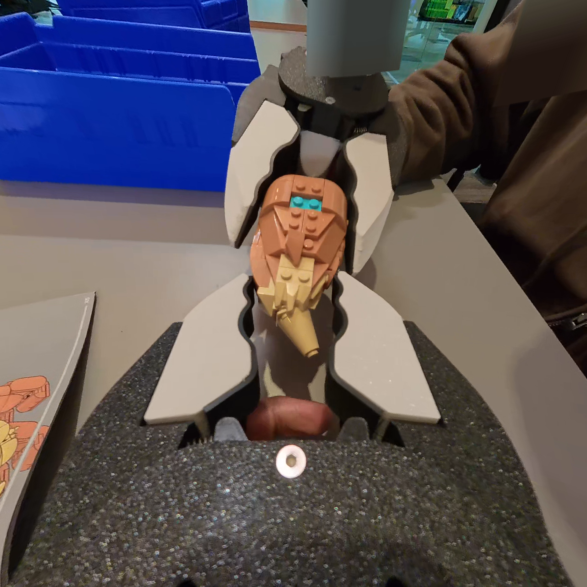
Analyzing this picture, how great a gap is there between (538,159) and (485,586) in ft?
1.127

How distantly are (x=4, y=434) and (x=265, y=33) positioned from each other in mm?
1569

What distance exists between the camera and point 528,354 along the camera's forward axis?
0.623 ft

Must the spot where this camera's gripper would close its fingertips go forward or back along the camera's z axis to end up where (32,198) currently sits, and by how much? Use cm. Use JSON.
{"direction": "forward", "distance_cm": 11.4}

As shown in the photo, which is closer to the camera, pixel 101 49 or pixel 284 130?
pixel 284 130

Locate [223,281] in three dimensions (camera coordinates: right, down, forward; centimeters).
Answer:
(-6.0, -1.0, 21.2)

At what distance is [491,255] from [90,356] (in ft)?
1.190

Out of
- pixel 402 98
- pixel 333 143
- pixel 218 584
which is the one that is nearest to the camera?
pixel 218 584

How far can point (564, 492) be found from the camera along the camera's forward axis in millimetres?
140

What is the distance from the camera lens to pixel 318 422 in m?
0.110

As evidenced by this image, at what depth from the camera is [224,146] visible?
239mm

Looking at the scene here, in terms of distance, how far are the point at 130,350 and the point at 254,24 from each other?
1.738 m

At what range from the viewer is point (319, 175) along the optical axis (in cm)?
18.0

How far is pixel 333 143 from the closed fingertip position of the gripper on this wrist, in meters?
0.102

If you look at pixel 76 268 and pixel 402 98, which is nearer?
pixel 76 268

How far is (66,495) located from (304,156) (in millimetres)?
194

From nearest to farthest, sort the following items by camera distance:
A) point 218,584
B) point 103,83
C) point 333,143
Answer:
point 218,584
point 333,143
point 103,83

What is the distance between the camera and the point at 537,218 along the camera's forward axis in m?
0.236

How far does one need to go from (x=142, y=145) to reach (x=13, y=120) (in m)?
0.105

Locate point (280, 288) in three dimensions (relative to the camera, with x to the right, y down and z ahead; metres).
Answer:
(-0.006, -0.002, 0.109)

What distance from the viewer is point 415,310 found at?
207 millimetres

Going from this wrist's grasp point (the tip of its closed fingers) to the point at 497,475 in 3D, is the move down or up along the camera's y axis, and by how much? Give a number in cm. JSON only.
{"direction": "down", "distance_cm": 4.7}

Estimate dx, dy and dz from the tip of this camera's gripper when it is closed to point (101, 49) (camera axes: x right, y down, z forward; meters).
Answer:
(-0.252, -0.311, 0.180)

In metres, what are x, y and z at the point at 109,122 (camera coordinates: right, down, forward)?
(-0.165, -0.153, 0.221)

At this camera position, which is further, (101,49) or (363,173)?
(101,49)

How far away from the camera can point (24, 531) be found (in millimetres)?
117

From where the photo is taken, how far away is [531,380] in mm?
177
